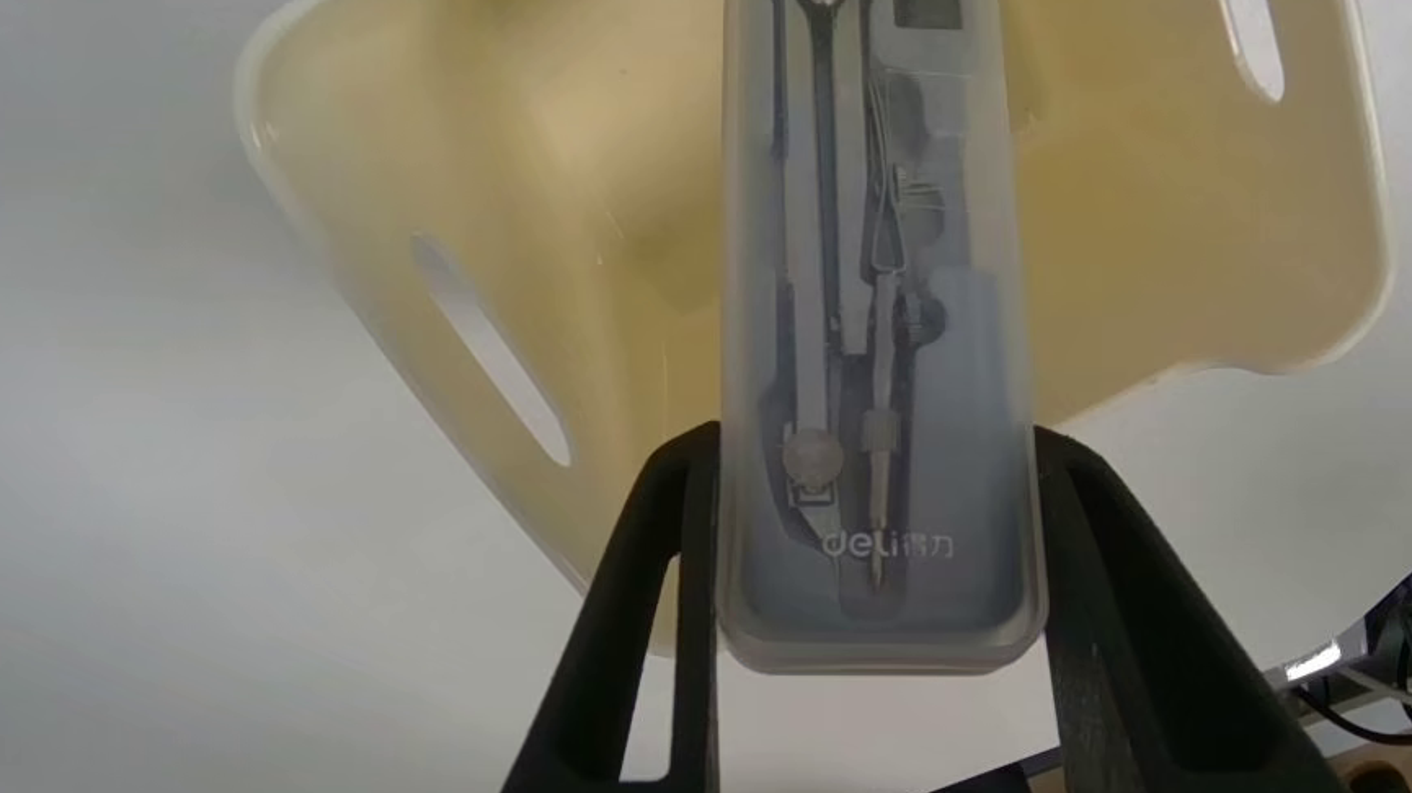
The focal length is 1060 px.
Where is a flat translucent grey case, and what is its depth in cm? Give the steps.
Position in the image: (880, 309)
Opposite edges: (723, 286), (1024, 286)
Apparent size = 1024 − 723 = 301 px
True size ≈ 3.4 cm
Distance from the camera = focal length × true size ÷ apparent size = 1060 × 3.4 ÷ 301 = 12.0 cm
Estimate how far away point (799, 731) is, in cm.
34.0
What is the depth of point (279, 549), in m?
0.29
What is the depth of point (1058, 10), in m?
0.23
